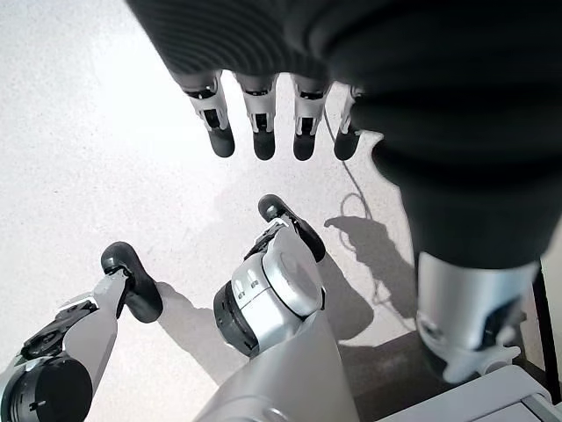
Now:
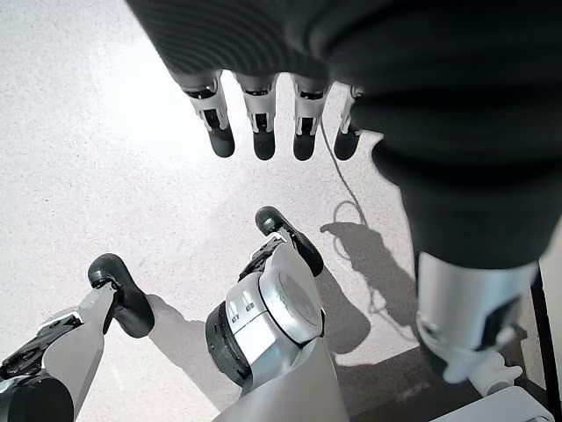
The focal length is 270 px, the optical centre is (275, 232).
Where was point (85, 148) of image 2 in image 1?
[91, 140]
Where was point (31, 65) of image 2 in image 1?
[36, 59]
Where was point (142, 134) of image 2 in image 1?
[146, 126]
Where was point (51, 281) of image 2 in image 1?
[63, 270]
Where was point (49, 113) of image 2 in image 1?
[55, 106]
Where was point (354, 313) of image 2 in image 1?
[355, 297]
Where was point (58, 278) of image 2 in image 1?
[70, 267]
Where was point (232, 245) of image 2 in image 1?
[236, 233]
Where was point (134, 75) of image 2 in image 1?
[137, 66]
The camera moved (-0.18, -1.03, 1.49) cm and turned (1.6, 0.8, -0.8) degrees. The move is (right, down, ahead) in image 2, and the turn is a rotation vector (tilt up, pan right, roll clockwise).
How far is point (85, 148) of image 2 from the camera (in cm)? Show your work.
Same point in image 1: (91, 140)
Lens distortion: small
Corrected for the turn = (91, 140) rotated by (-1.6, -0.8, 0.8) degrees = (88, 145)
Shift in x = 88 - 85 = 3 px, too small to triangulate
Estimated depth ~ 57.6 cm
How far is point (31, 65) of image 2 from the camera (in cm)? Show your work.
Same point in image 1: (36, 59)
Lens distortion: too large to triangulate
Estimated depth ~ 56.8 cm
